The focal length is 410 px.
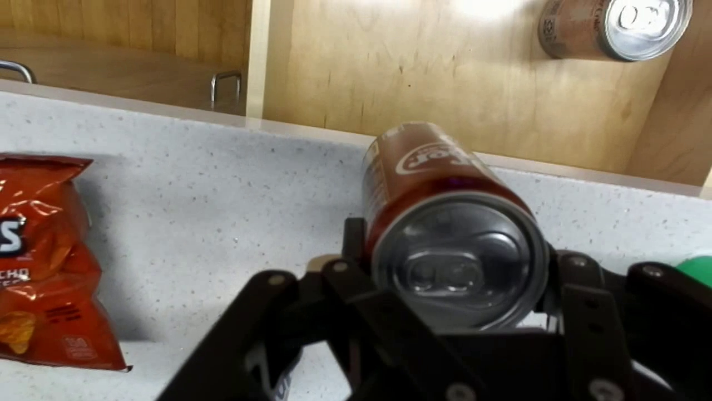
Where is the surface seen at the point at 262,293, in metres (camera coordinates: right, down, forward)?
(-0.026, 0.025, 0.109)

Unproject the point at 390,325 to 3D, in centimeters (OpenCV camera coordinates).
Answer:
(0.7, 2.8, 9.1)

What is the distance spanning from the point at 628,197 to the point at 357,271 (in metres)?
0.21

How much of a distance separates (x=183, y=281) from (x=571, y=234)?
0.26 metres

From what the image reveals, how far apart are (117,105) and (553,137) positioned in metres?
0.36

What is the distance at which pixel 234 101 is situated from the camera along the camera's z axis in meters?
0.51

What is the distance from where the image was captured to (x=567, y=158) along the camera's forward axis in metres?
0.40

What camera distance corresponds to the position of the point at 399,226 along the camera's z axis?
0.401 feet

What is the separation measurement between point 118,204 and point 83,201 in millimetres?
21

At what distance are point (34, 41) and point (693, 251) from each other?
3.217ft

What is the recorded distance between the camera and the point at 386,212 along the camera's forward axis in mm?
127

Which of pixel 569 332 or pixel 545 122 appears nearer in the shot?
pixel 569 332

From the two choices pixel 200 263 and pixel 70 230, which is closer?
pixel 70 230

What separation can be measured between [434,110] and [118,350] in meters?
0.31

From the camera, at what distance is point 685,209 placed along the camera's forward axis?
0.843 feet

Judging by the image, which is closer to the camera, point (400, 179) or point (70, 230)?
point (400, 179)

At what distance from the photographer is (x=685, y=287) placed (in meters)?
0.11

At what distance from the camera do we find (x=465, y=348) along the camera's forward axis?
0.303 feet

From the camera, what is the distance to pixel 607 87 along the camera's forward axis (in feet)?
1.24

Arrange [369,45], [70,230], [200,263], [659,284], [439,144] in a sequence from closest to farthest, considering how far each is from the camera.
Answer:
1. [659,284]
2. [439,144]
3. [70,230]
4. [200,263]
5. [369,45]

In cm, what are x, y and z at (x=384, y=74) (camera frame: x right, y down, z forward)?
(2.3, -11.7, 37.8)

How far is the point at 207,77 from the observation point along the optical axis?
65.8 cm

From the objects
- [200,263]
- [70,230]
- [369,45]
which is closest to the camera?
[70,230]
